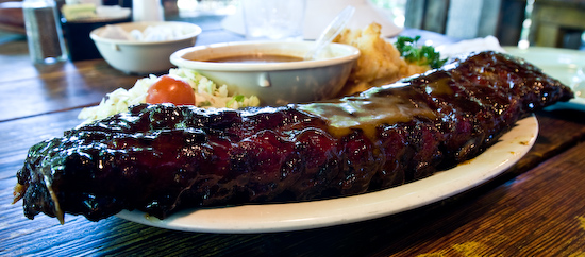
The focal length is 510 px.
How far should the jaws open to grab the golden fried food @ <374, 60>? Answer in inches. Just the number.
2.5
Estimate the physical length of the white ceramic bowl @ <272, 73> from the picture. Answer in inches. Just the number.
5.0
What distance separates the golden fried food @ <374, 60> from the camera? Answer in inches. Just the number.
15.7
